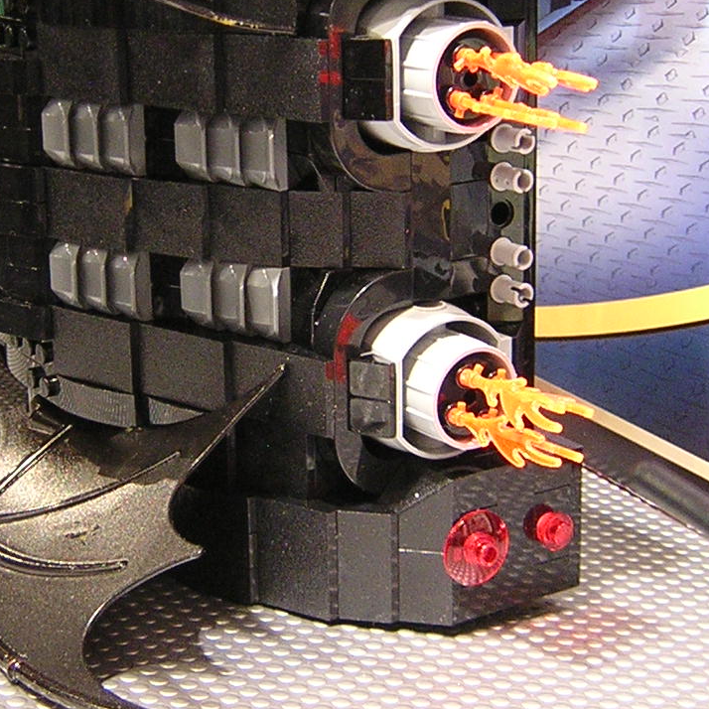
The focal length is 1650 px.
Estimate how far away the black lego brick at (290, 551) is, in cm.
34.7
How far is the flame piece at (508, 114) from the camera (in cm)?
30.2
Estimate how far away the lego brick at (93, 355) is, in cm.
36.9
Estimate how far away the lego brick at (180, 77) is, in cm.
34.5
